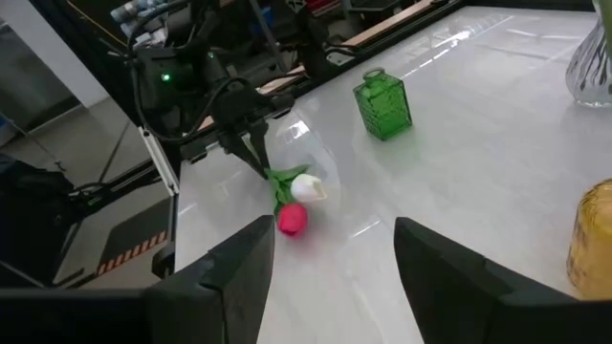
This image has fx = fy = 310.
line length the point at (28, 203) to the point at (185, 246) (centimeters) ... 41
line length the point at (250, 30) to the point at (148, 318) (centimeters) ... 333
line length the point at (78, 237) to the point at (493, 237) (centimeters) ... 306
